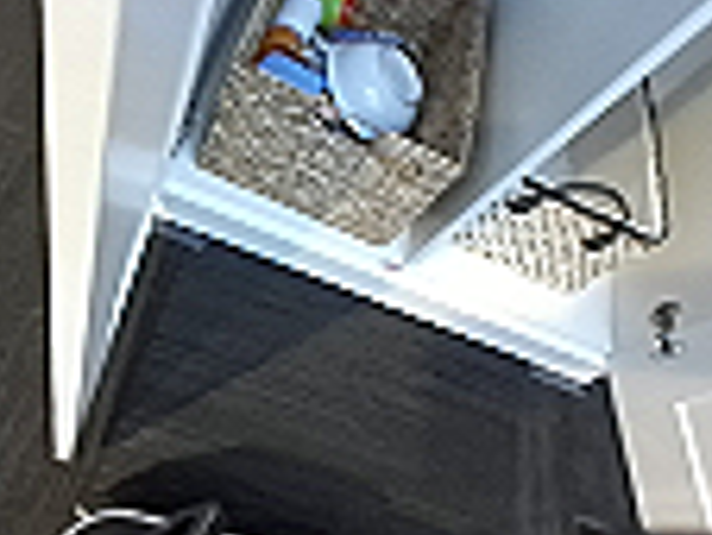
In camera coordinates, the surface at (671, 450) has a depth of 83.3 centimeters.
Between the surface at (148, 292) and the surface at (488, 280), the lens is nearest to the surface at (148, 292).
In the real scene, the surface at (431, 475) and the surface at (192, 305) are separated by 43.7 centimeters, point to point.
The depth of the surface at (412, 97) is 90.8 centimeters.
Going straight from the surface at (671, 450) to the surface at (406, 368) covers 37.9 centimeters.
Measured in 3D, the distance from the surface at (148, 292) to the surface at (488, 280) is 54.0 centimeters.
